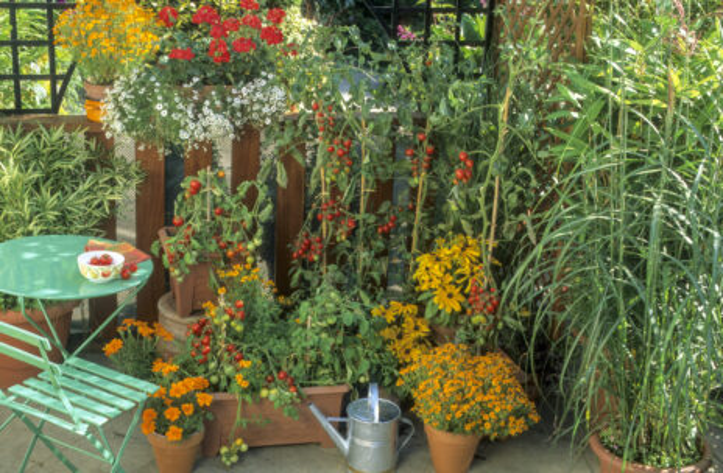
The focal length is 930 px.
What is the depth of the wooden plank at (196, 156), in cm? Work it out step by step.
Edge pixels: (196, 142), (196, 174)
True size ≈ 14.8 cm
Size in pixels = 174 - 142 = 32 px
Distance = focal length × true size / size in pixels = 930 × 14.8 / 32 = 430.1 cm
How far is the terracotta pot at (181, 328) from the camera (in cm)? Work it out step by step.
Edge pixels: (170, 292), (170, 356)
True size ≈ 27.8 cm
Size in pixels = 356 - 292 = 64 px
Distance = focal length × true size / size in pixels = 930 × 27.8 / 64 = 404.0 cm
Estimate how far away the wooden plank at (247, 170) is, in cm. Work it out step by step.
Edge pixels: (250, 124), (246, 205)
True size ≈ 37.7 cm
Size in pixels = √((250 - 246)² + (205 - 124)²) = 81 px
Distance = focal length × true size / size in pixels = 930 × 37.7 / 81 = 432.9 cm
